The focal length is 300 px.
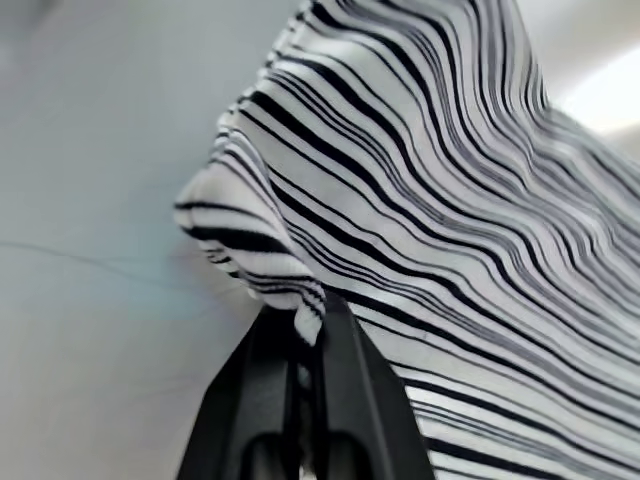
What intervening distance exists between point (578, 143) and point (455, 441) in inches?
6.30

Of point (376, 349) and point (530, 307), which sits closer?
point (376, 349)

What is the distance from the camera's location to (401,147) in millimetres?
120

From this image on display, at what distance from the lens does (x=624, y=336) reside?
16.8cm

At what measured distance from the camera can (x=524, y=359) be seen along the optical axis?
0.145m

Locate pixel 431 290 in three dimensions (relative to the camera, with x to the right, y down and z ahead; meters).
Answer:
(0.046, 0.012, 0.123)

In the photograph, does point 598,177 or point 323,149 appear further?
point 598,177

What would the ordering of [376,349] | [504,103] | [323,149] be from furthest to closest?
[504,103] → [323,149] → [376,349]

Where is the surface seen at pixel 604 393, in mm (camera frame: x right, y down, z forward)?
(150, 69, 156)

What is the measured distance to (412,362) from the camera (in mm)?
117

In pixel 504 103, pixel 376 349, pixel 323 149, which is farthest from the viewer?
pixel 504 103

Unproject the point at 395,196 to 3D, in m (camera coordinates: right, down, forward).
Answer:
(0.030, -0.025, 0.118)

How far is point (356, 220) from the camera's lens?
110mm

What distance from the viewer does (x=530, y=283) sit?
15.0 cm

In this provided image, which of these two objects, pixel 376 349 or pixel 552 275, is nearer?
pixel 376 349

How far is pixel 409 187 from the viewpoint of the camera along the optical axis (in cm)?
12.1

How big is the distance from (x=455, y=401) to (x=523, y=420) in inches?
1.80

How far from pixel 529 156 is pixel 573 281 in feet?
0.232

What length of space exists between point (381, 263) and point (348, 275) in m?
0.015

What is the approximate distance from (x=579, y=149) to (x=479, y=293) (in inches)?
3.95

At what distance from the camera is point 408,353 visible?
0.382 feet

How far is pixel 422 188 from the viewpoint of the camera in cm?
12.5
